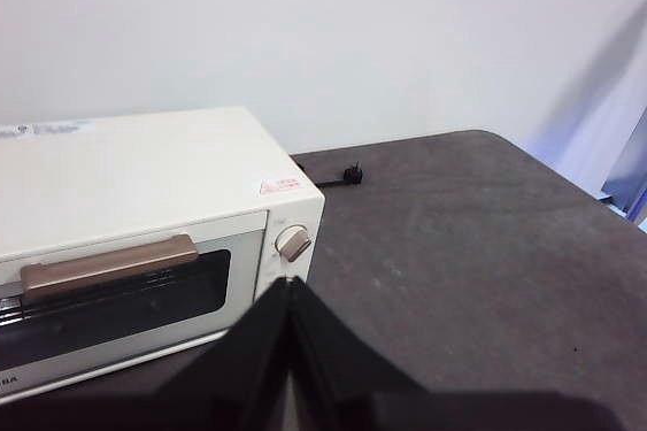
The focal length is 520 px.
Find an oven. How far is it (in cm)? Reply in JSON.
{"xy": [94, 241], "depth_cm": 42.0}
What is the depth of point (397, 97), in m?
1.030
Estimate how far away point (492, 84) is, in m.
1.140
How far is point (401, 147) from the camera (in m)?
1.077
